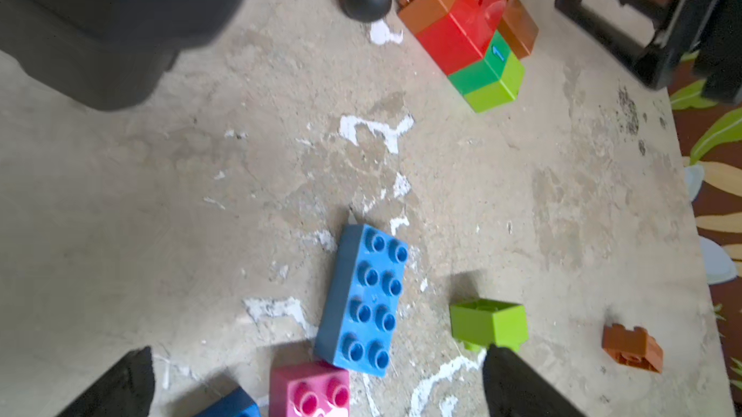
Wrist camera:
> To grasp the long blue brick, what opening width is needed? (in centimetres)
3.7 centimetres.
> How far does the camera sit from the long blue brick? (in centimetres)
17.9 centimetres.
